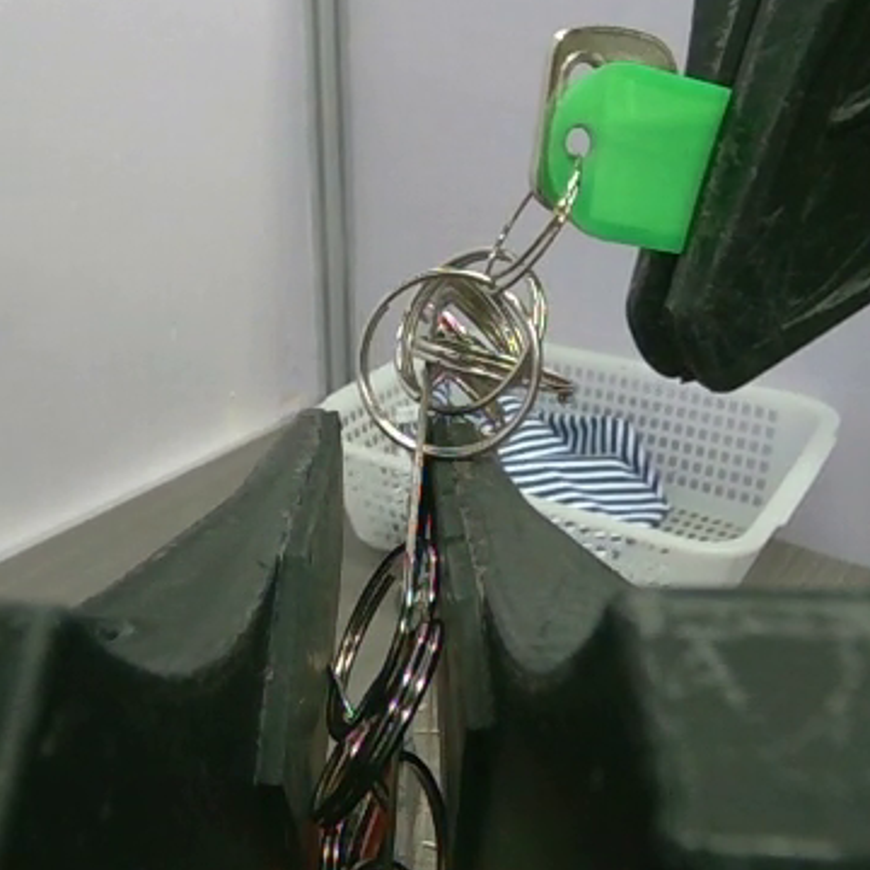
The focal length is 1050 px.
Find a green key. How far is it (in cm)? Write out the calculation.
Location: (636, 107)
Opposite edges: (597, 238), (651, 65)
Apparent span = sqrt((651 - 597)^2 + (238 - 65)^2) = 181 px
True span: about 2.2 cm
Distance = focal length * true span / apparent span = 1050 * 2.2 / 181 = 12.8 cm
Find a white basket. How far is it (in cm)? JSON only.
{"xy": [743, 443], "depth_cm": 82.7}
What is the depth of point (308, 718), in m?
0.090
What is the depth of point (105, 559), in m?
0.803
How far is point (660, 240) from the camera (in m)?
0.130
